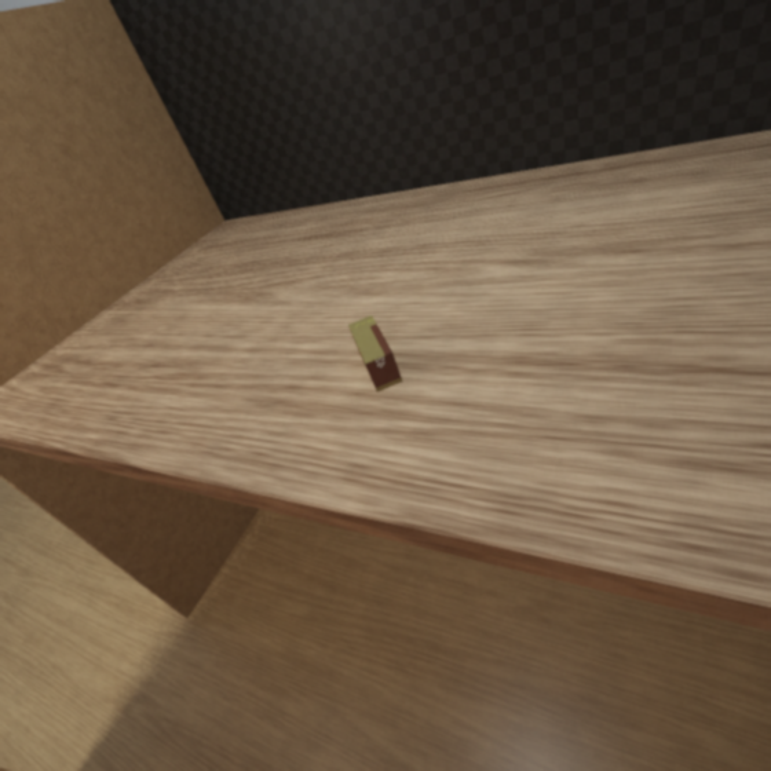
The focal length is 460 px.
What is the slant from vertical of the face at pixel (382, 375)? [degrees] 0
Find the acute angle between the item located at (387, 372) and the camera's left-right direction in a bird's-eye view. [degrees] 74
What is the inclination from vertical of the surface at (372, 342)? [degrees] 90
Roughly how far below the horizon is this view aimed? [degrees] 38
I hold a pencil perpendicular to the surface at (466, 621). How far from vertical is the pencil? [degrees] 0
